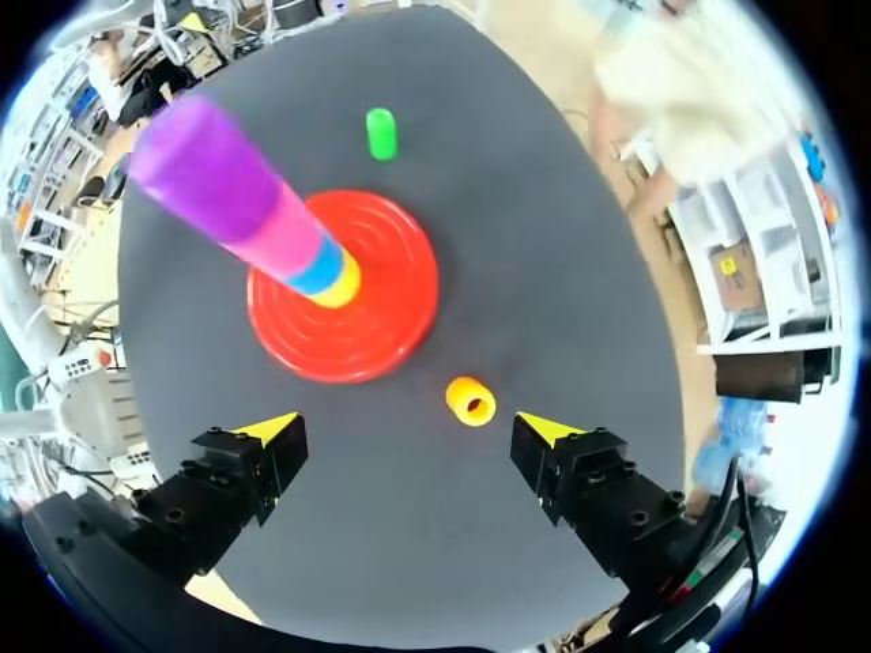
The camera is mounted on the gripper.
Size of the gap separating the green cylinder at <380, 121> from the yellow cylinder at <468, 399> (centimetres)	21.9
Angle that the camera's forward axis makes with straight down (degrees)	5
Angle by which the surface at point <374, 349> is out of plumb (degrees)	89
